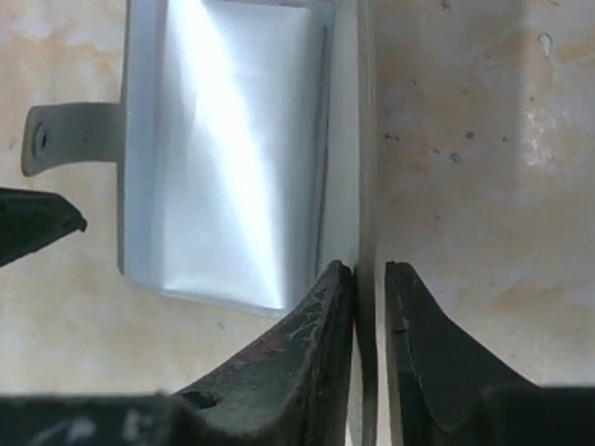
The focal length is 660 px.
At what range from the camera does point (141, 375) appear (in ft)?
0.859

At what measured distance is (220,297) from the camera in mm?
211

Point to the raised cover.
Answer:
(355, 118)

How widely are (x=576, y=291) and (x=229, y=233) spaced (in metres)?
0.102

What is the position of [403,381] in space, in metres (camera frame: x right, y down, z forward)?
(0.014, 0.021, 0.085)

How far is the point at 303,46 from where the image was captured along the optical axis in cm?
18.6

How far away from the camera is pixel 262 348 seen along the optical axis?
0.097 meters

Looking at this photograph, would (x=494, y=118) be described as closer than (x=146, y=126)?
Yes

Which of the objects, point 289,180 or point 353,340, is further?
point 289,180

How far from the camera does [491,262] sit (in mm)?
180

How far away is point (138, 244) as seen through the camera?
0.218 m

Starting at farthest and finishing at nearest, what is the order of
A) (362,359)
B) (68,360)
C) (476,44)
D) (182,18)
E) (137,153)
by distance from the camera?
(68,360) > (137,153) > (182,18) > (476,44) > (362,359)

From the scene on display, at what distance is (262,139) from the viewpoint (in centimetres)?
19.3

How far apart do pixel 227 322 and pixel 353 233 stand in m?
0.101

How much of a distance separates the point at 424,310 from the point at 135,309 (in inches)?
6.72

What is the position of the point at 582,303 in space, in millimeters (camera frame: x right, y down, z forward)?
(76, 22, 168)

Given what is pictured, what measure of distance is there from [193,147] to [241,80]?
0.084 feet

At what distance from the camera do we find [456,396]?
74mm
